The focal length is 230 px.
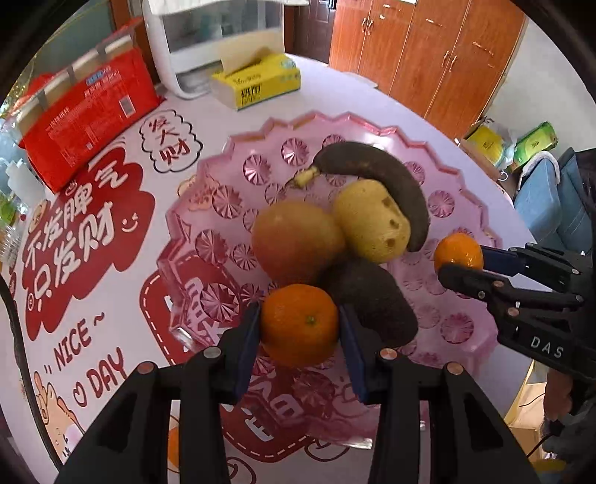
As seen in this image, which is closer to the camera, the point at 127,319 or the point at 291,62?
the point at 127,319

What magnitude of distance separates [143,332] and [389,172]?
0.274m

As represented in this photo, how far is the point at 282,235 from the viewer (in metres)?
0.144

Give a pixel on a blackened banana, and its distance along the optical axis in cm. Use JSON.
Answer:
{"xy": [380, 171], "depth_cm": 19.0}

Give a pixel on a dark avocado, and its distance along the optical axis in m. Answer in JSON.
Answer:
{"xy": [375, 302], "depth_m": 0.141}

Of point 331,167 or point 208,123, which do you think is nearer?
point 331,167

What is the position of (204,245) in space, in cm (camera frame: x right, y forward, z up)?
(-6.7, 15.7, 0.5)

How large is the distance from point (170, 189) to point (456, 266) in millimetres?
296

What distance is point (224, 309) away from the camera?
144 mm

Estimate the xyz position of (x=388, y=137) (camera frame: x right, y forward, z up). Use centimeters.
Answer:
(9.6, 20.4, 12.0)

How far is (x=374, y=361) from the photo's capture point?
7.2 centimetres

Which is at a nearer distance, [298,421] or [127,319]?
[298,421]

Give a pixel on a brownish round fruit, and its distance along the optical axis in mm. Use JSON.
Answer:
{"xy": [294, 241], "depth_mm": 142}

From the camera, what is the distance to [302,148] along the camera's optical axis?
0.211 metres

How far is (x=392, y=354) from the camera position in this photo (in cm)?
7.2

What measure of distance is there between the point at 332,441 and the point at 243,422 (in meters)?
0.092

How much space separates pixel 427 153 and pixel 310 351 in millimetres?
219

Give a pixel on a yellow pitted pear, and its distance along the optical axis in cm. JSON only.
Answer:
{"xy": [368, 224], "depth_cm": 16.0}

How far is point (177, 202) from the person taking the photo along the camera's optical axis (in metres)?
0.148

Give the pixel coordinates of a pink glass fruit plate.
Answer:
[375, 131]

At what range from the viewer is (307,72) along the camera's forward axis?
0.395m

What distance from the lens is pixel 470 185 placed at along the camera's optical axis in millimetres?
274

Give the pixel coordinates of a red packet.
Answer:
[94, 108]
